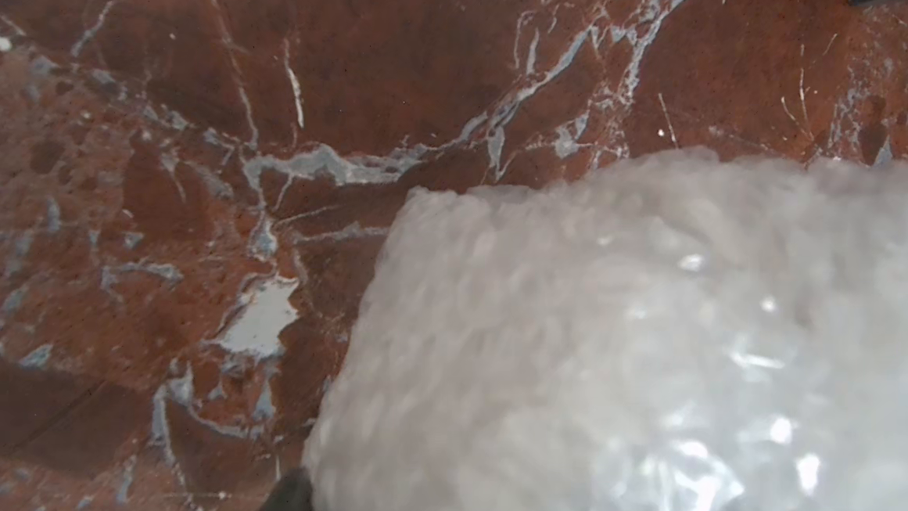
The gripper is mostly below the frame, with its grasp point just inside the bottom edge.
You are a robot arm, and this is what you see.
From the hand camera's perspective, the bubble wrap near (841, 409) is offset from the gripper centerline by 4.2cm up.
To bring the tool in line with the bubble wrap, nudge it right.
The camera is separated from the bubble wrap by 5.9cm.
